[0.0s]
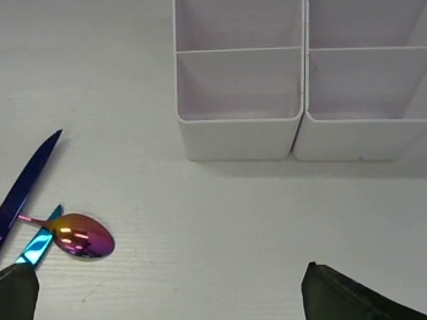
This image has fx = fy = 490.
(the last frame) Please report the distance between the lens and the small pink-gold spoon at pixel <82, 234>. approx. 38.8 cm
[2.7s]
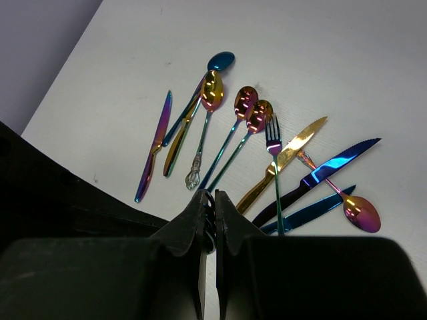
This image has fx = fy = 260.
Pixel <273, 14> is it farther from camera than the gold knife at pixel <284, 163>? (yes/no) yes
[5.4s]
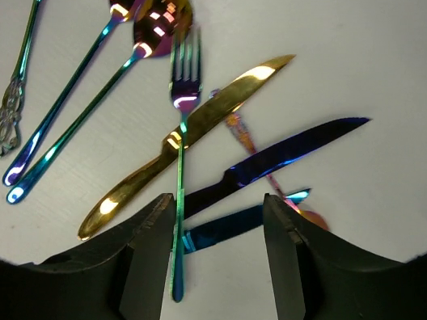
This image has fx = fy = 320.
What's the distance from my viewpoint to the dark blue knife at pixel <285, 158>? approx. 24.5 cm
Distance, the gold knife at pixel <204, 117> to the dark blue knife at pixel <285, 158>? approx. 6.9 cm
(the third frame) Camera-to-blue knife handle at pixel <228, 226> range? approx. 25.8 cm
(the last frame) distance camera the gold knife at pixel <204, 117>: approx. 24.2 cm
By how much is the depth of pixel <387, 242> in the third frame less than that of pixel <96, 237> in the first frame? 12.5 cm
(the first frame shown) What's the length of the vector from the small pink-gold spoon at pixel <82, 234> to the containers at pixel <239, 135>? approx. 15.1 cm
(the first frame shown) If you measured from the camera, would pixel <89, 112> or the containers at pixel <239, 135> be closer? the containers at pixel <239, 135>
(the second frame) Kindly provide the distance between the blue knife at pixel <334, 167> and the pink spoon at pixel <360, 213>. approx. 6.9 cm
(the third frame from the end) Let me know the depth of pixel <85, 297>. approx. 37.7 cm
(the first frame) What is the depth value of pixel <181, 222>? approx. 40.4 cm
